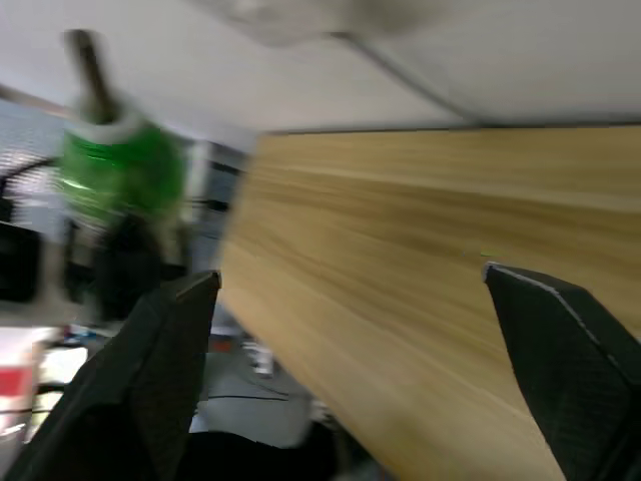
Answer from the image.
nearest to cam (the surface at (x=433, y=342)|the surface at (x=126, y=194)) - the surface at (x=126, y=194)
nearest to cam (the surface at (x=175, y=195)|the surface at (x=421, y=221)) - the surface at (x=175, y=195)
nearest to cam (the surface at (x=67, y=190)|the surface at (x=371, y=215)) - the surface at (x=67, y=190)
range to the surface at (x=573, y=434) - 6.9 centimeters
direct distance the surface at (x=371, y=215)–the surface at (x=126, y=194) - 29.5 centimeters
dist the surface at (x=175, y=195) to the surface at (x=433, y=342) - 24.0 centimeters
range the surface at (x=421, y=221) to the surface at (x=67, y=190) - 28.3 centimeters
